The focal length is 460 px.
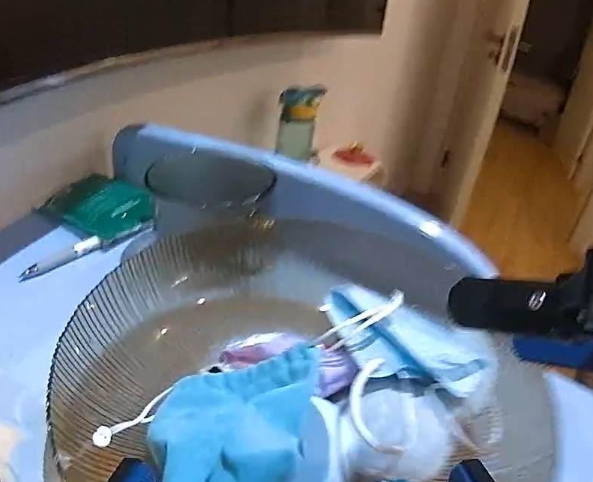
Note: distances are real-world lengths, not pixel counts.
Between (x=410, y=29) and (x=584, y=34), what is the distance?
3.307 metres

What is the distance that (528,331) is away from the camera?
141mm

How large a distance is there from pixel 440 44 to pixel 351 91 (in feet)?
3.314

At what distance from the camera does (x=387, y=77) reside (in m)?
1.403

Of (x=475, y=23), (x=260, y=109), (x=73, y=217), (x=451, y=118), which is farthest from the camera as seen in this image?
(x=451, y=118)

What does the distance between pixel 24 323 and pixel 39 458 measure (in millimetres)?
125

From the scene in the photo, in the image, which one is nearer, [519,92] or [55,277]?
[55,277]

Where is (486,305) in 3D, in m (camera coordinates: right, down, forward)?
(0.069, 0.021, 0.155)

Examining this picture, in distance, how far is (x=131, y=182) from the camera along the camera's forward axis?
48.3 cm

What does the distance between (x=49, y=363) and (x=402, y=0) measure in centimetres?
136.6

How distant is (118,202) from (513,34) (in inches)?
60.19

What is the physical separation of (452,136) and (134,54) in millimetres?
2153

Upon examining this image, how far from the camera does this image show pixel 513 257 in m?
2.069

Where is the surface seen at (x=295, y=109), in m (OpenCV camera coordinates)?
(-0.001, -0.228, 0.774)

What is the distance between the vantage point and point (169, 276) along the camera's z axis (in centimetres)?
30.5

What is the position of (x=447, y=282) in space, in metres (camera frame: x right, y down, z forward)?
(0.109, 0.028, 0.321)

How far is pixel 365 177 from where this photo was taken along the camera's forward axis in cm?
109.6

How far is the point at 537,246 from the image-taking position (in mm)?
2225

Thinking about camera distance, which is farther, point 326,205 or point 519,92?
point 519,92

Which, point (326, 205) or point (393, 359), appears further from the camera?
point (326, 205)

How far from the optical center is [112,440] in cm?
21.9

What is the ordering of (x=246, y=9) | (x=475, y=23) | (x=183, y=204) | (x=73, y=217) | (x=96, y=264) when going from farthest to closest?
1. (x=475, y=23)
2. (x=246, y=9)
3. (x=73, y=217)
4. (x=96, y=264)
5. (x=183, y=204)

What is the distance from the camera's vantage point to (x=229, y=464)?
0.171 m
